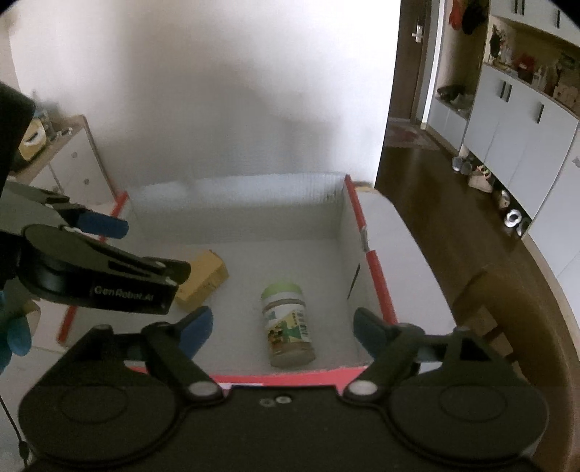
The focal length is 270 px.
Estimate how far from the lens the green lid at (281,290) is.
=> Around 10.2 in
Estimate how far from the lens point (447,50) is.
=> Around 64.2 in
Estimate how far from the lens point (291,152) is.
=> Around 42.1 in
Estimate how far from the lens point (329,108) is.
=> Around 36.6 in
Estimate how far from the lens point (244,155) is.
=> Around 41.5 in
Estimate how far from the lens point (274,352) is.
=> Around 9.0 in
